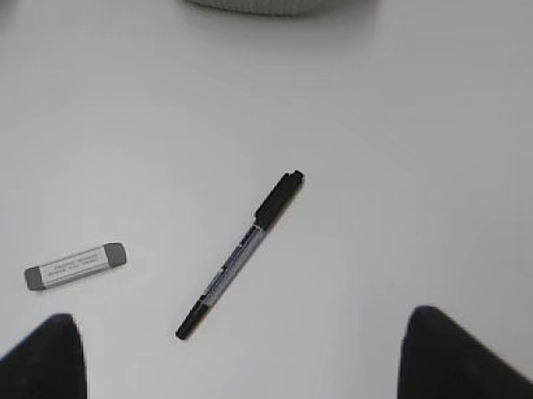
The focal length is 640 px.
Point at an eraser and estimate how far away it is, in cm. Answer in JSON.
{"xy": [98, 259], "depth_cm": 42.1}
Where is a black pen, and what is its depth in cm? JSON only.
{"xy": [289, 186], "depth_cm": 43.3}
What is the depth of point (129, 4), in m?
0.475
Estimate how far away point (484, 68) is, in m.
0.459
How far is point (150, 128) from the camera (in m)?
0.453
